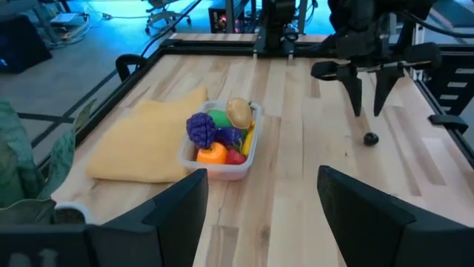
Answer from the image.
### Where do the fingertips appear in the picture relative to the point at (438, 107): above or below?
In the picture, the fingertips are below the point at (438, 107).

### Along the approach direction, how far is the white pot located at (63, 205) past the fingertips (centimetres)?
About 15.2 cm, forward only.

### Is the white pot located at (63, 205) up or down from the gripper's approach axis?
It's down in the gripper's frame.

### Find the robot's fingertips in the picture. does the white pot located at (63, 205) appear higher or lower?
The white pot located at (63, 205) is lower in the picture.

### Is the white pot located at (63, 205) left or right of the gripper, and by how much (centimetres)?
Looks like 23.0 cm to the left.

